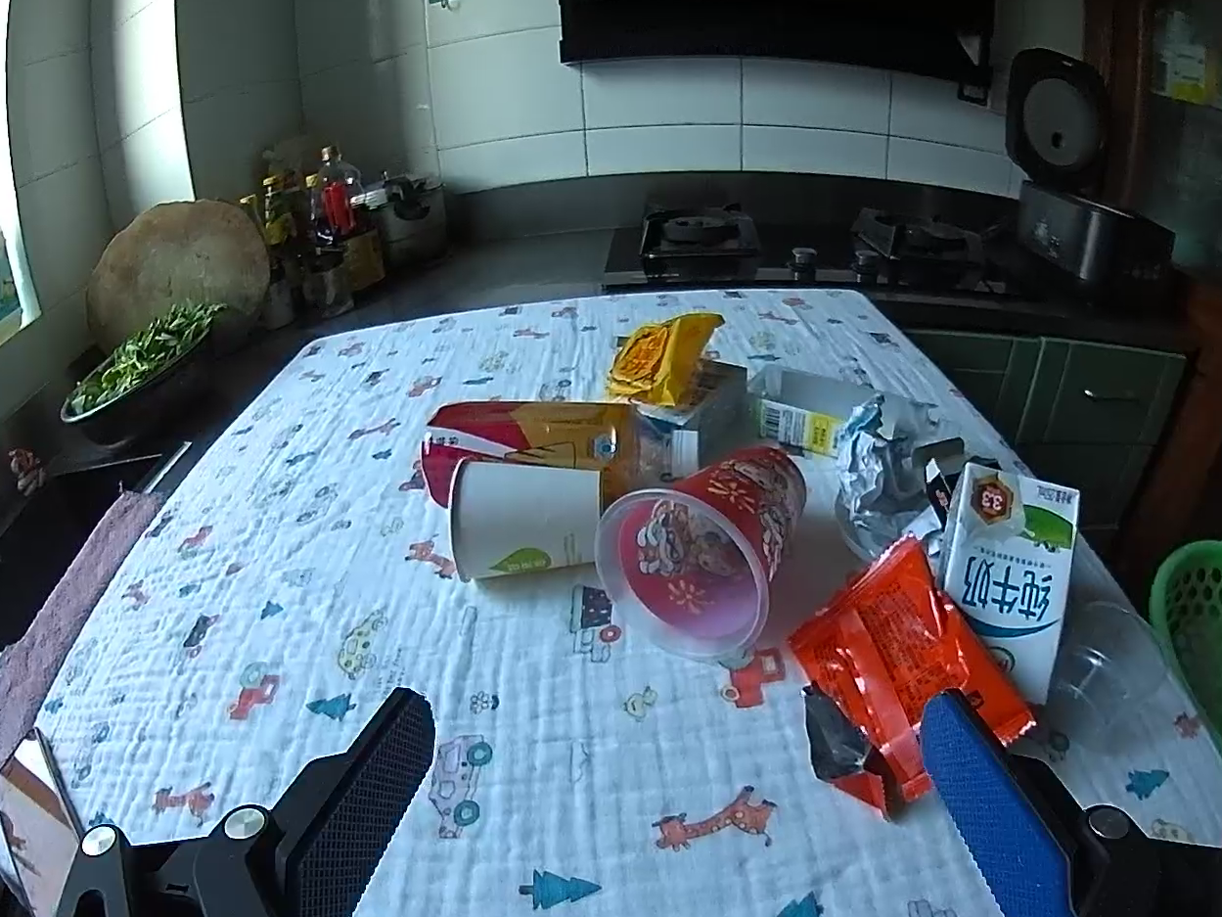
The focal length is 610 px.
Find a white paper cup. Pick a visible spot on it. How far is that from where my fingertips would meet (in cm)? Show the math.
Where the fingertips would meet: at (676, 681), depth ≈ 13.1 cm
White paper cup: at (518, 517), depth ≈ 32.2 cm
Ahead = object depth − fingertip depth = 32.2 − 13.1 = 19.1 cm
Right of the fingertips ≈ -8.7 cm
Down from the fingertips ≈ -3.9 cm
Straight-line distance = √(ahead² + right² + down²) = √(19.1² + (-8.7)² + (-3.9)²) = 21.3 cm
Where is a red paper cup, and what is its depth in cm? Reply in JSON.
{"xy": [686, 557], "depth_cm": 33.3}
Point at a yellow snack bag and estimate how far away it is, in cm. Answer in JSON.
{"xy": [654, 367], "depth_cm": 42.3}
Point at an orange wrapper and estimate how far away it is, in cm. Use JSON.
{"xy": [887, 645], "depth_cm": 26.1}
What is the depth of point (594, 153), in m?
1.091
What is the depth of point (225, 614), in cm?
32.8
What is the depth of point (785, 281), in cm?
86.0
